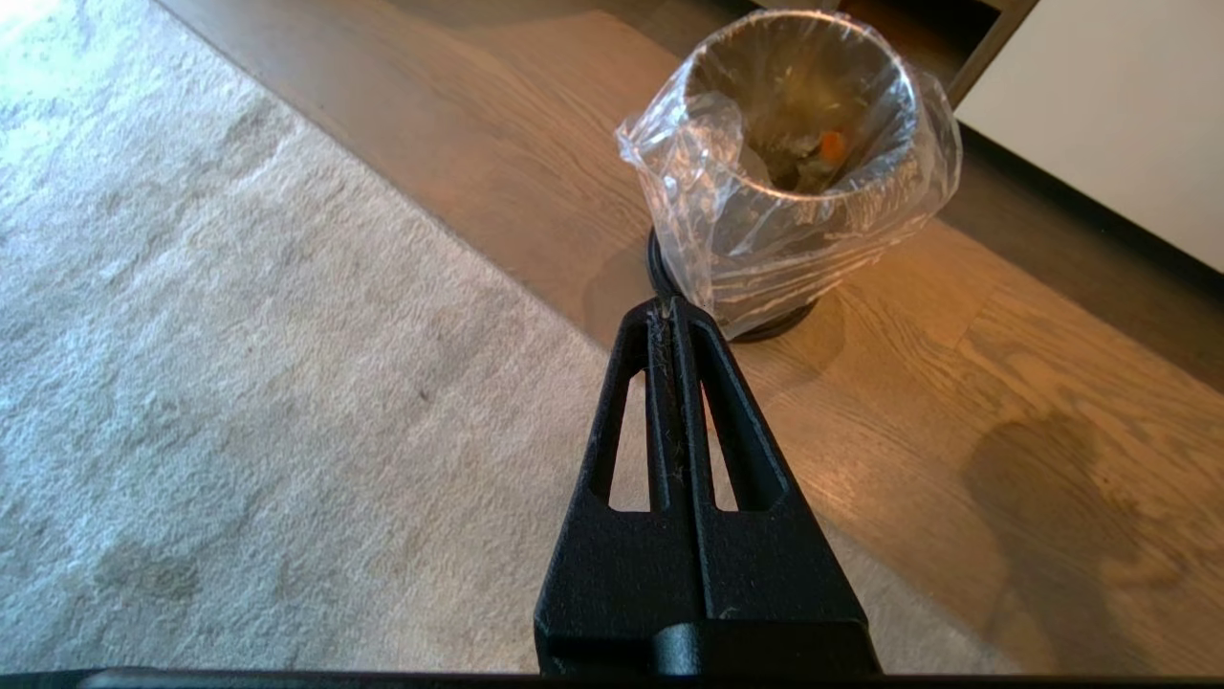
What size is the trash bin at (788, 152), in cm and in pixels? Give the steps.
Actual span ≈ 26.9 cm
Endpoints: (660, 248), (907, 63)
Span in pixels = sqrt((907 - 660)^2 + (248 - 63)^2) = 309 px
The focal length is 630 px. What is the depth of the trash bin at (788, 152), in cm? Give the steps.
Depth = focal length * actual span / span in pixels = 630 * 26.9 / 309 = 54.8 cm
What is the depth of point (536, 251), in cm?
83.5
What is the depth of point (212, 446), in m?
0.751
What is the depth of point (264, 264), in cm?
82.6
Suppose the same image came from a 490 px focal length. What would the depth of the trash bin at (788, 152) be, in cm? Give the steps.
Depth = focal length * actual span / span in pixels = 490 * 26.9 / 309 = 42.7 cm
